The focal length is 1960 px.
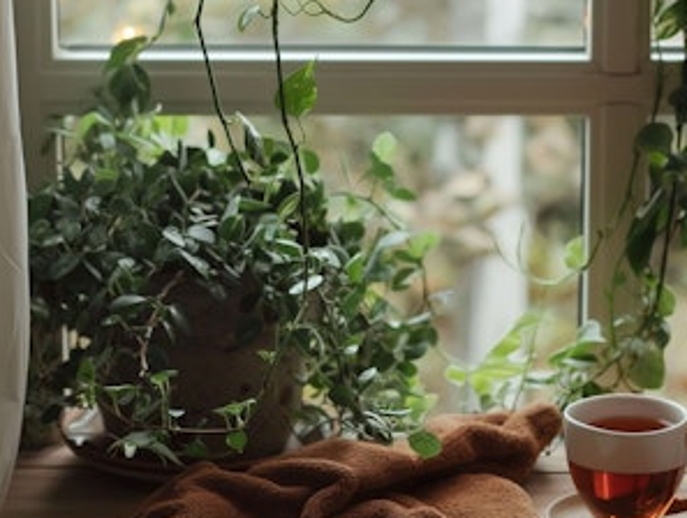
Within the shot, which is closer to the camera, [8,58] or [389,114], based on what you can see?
[8,58]

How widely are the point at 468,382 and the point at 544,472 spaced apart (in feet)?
0.71

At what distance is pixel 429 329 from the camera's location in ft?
6.59

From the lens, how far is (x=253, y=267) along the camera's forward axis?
187 centimetres

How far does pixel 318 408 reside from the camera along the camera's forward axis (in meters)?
1.95

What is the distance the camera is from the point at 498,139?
2127 millimetres

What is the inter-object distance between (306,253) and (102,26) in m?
0.42

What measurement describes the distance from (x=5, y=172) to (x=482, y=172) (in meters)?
0.65

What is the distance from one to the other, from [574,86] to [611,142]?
71mm

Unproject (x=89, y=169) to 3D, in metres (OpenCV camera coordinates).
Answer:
(-0.25, -0.09, 1.96)

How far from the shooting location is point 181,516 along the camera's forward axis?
173cm

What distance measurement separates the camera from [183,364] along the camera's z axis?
190cm

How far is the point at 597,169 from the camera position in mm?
2095

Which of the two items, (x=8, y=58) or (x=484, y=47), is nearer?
(x=8, y=58)

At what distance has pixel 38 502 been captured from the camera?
1.90m

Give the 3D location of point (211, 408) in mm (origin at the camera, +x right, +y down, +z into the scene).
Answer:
(-128, 145, 1912)

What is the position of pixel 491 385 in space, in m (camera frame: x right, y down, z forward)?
(0.16, 0.14, 2.13)

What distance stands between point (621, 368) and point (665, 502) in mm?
372

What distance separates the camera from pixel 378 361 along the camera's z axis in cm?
195

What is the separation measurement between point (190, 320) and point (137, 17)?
0.40 metres
